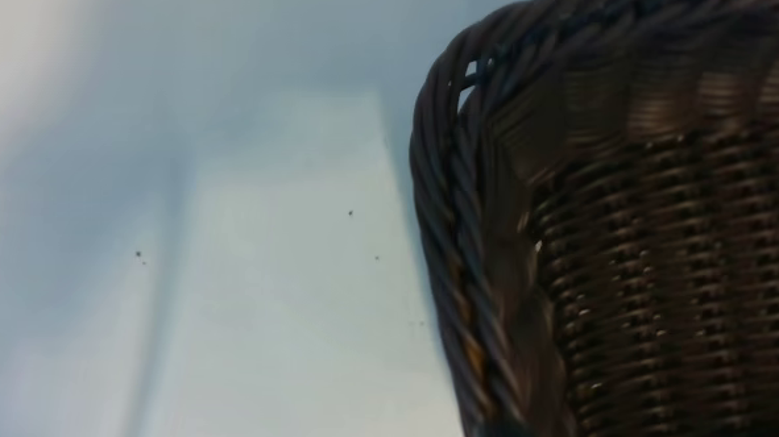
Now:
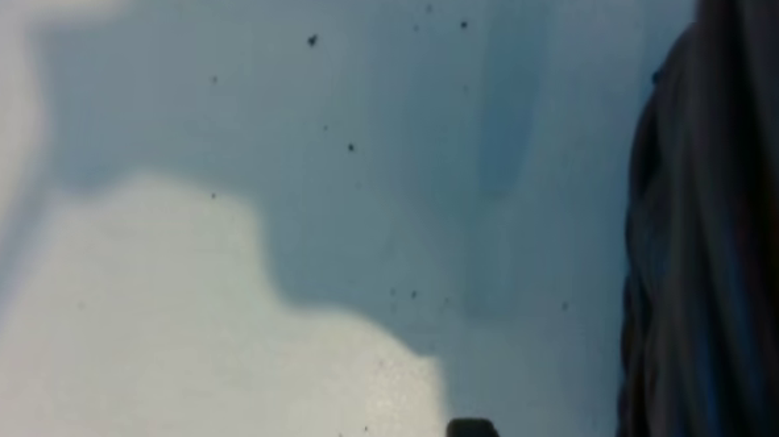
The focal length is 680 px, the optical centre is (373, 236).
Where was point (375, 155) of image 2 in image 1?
[389, 210]
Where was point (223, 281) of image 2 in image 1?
[331, 290]
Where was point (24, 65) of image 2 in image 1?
[226, 207]
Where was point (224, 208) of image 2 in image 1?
[324, 252]
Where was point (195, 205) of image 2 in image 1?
[311, 254]
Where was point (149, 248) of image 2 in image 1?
[293, 281]
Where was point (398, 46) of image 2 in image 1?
[387, 157]
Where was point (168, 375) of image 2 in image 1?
[313, 349]
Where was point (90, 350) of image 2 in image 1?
[273, 343]
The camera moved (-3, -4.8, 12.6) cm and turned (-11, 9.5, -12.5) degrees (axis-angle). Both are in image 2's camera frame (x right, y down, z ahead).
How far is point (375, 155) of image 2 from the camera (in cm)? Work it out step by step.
Match in image 1: (389, 210)
Lens distortion: small
With the camera's turn undone = (389, 210) rotated by (11, -9.5, 12.5) degrees = (295, 68)
Parallax in y = 68 − 155 = -87 px
Pixels from centre = 68 − 236 = -168 px
Depth = (focal length × move down − pixels from centre × move ahead) / parallax = (680 × (-4.8) − (-168) × 12.6) / (-87) = (-3264 − (-2116.8)) / (-87) = -1147.2 / (-87) = 13.2 cm
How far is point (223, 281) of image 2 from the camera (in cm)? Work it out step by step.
Match in image 1: (331, 290)
Lens distortion: small
With the camera's turn undone = (331, 290) rotated by (11, -9.5, 12.5) degrees = (219, 136)
Parallax in y = 136 − 281 = -145 px
Pixels from centre = 136 − 236 = -100 px
Depth = (focal length × move down − pixels from centre × move ahead) / parallax = (680 × (-4.8) − (-100) × 12.6) / (-145) = (-3264 − (-1260)) / (-145) = -2004 / (-145) = 13.8 cm
